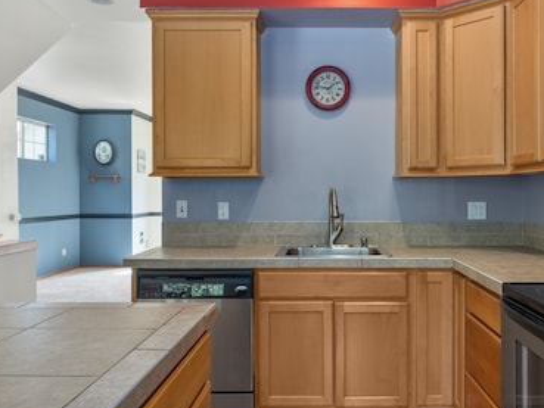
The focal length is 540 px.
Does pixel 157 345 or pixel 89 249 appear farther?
pixel 89 249

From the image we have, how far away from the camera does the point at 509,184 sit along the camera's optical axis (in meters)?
3.28

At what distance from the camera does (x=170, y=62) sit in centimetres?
312

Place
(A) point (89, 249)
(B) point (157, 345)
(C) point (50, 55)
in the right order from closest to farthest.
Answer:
(B) point (157, 345)
(C) point (50, 55)
(A) point (89, 249)

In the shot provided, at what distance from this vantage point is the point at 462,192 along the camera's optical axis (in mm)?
3333

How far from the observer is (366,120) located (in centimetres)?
341

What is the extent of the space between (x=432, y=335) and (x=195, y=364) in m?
1.70

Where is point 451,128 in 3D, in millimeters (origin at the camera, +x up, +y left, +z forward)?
(417, -1001, 2957)

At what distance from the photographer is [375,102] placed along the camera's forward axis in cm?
341

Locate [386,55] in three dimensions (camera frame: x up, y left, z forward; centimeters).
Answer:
(93, -73, 339)

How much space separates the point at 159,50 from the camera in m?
3.12

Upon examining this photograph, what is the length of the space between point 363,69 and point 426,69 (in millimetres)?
496

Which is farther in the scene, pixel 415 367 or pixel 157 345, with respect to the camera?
pixel 415 367

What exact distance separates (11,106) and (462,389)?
4881 mm

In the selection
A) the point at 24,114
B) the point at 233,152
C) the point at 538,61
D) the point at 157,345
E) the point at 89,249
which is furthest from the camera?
the point at 89,249

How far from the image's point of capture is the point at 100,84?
7.20m

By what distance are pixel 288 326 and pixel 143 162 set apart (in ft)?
24.2

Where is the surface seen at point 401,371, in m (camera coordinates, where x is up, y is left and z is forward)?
(-0.86, -0.67, 2.70)

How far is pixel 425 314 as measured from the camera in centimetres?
269

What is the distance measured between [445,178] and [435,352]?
3.78 feet

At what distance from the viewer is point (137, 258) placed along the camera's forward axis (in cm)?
282

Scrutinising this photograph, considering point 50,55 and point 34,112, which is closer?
point 50,55

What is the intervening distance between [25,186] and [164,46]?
17.3 ft
